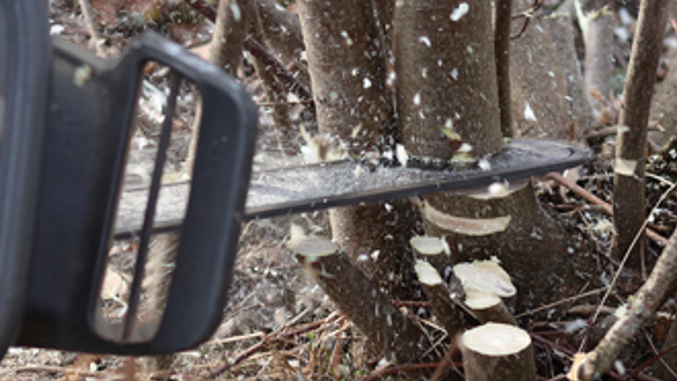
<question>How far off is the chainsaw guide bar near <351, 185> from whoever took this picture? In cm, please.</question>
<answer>About 73.8 centimeters</answer>
